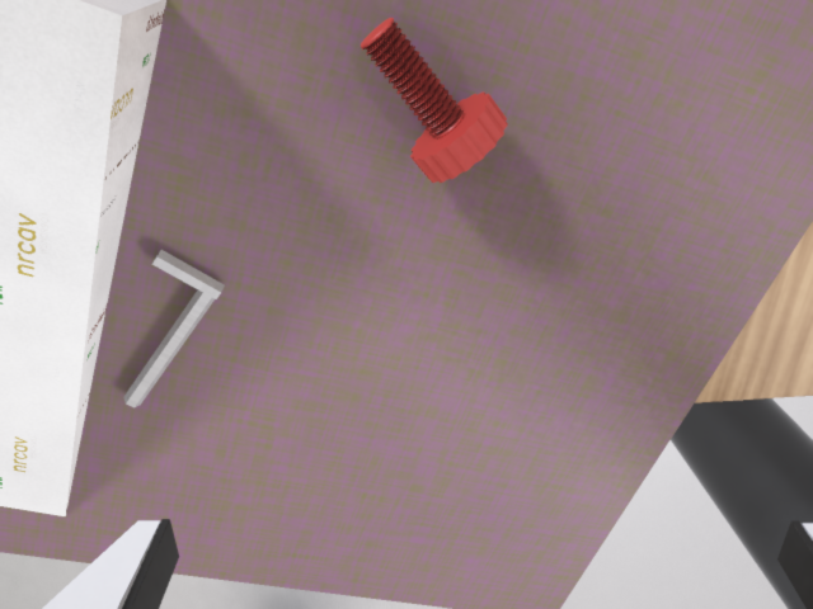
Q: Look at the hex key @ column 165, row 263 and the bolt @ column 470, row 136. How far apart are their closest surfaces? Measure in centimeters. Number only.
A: 6.4
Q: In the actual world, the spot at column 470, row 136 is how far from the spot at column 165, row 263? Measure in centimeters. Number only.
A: 8.8
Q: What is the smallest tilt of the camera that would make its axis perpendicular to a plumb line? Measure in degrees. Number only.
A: 60
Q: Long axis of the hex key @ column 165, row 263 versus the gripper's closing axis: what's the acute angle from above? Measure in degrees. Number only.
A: 52
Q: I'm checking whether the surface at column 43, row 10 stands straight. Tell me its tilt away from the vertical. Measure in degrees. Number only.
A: 77
